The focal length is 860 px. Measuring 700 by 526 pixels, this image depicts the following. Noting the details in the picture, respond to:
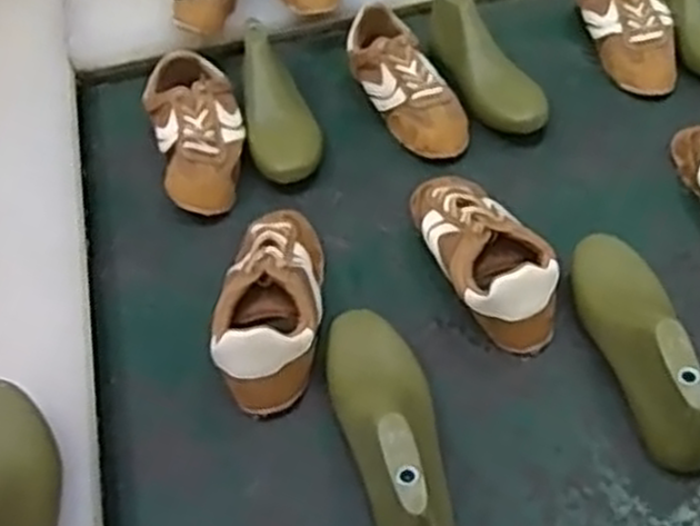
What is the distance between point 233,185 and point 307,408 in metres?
0.31

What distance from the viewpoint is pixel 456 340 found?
0.78 m

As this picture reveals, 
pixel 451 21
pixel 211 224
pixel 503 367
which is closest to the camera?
pixel 503 367

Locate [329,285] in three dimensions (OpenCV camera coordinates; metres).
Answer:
(-0.018, 0.024, 0.844)

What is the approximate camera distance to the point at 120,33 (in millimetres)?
1141

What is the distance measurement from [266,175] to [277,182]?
0.62 inches

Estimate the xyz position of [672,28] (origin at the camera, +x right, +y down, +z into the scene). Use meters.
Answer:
(0.384, -0.274, 1.022)

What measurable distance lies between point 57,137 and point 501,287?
551mm

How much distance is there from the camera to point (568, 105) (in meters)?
0.99

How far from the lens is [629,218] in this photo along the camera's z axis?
33.76 inches

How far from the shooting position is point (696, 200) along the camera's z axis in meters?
0.86

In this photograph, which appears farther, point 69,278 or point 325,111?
point 325,111

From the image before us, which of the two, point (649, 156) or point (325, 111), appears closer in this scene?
point (649, 156)

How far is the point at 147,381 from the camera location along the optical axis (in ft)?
2.55

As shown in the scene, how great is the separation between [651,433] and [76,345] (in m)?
0.51

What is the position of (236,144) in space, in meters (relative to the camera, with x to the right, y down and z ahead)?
(-0.123, -0.127, 0.978)

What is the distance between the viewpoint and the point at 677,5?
41.18 inches

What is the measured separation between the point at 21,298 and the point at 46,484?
0.815 ft

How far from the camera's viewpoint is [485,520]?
25.44 inches

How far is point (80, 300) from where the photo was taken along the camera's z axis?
0.84 m

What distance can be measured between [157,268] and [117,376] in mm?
148

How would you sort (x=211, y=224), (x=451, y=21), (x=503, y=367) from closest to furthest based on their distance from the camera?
(x=503, y=367), (x=211, y=224), (x=451, y=21)

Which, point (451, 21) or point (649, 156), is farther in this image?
point (451, 21)
